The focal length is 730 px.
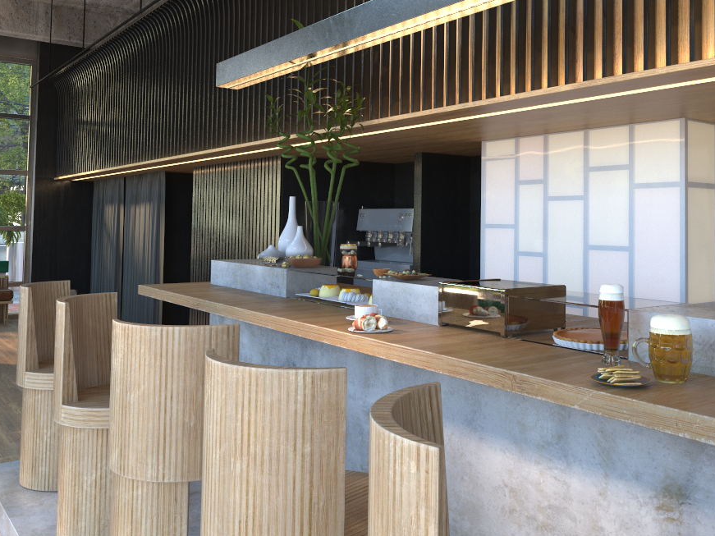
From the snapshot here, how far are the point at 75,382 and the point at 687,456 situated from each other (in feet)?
7.65

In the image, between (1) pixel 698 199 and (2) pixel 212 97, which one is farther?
(2) pixel 212 97

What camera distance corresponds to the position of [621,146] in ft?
13.1

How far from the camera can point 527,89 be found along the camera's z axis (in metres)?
3.31

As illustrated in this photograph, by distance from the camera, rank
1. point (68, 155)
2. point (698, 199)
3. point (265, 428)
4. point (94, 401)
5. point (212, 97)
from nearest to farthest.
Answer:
point (265, 428) → point (94, 401) → point (698, 199) → point (212, 97) → point (68, 155)

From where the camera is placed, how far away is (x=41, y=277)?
11.2 meters

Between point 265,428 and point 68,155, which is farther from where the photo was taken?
point 68,155

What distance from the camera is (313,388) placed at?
170 cm

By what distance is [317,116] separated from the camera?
4.89 metres

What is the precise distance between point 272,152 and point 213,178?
1.69 metres

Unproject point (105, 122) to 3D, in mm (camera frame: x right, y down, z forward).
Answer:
(-3041, -1772, 9051)

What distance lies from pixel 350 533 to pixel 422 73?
2778 millimetres

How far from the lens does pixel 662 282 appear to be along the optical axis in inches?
150

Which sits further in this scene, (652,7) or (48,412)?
(48,412)

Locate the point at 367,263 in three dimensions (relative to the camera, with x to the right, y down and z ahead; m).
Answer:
(0.09, -0.05, 6.51)

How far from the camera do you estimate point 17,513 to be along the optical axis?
353 cm

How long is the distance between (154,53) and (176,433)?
6.06 m

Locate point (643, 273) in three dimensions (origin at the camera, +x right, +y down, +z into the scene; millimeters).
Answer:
(1577, 38, 3921)

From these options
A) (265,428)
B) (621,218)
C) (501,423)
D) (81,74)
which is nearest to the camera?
(265,428)

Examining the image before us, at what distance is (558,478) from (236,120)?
4.28 meters

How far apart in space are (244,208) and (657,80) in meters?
4.82

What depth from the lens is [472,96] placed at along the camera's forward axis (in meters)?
3.53

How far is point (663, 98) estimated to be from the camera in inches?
123
